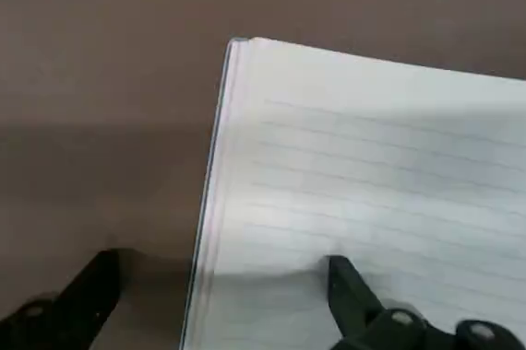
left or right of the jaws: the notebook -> Right, as far as I can tell.
